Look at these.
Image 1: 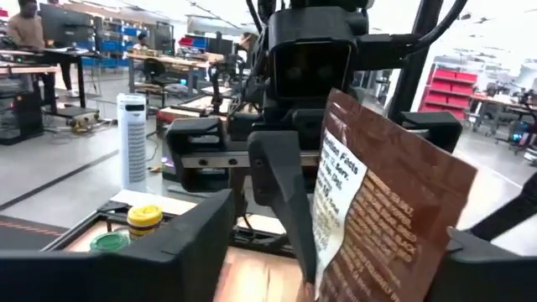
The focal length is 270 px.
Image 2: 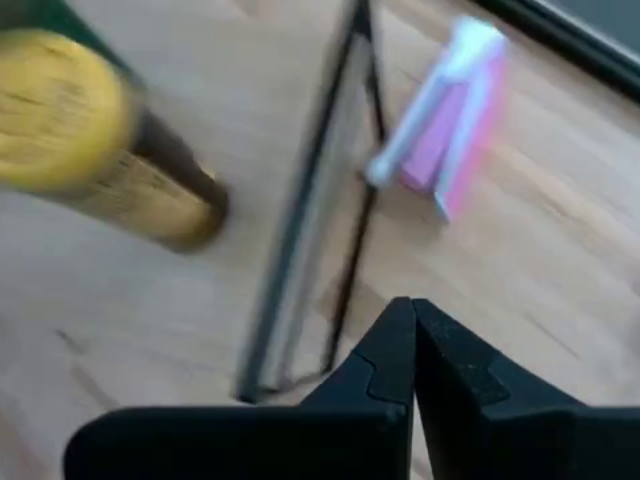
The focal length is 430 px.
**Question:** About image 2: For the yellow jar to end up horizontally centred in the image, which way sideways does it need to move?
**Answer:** right

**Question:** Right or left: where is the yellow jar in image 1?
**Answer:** left

